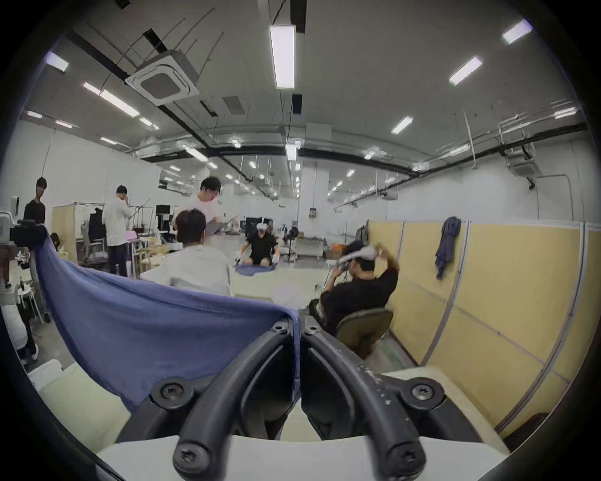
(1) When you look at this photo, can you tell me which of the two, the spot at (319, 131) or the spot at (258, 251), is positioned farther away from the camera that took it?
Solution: The spot at (319, 131)
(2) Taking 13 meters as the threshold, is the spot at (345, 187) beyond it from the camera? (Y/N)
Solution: N
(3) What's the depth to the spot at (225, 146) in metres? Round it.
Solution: 5.7 meters
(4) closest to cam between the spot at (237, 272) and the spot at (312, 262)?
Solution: The spot at (237, 272)
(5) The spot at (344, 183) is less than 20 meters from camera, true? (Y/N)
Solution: Y
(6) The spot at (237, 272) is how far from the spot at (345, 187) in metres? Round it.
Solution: 6.4 meters
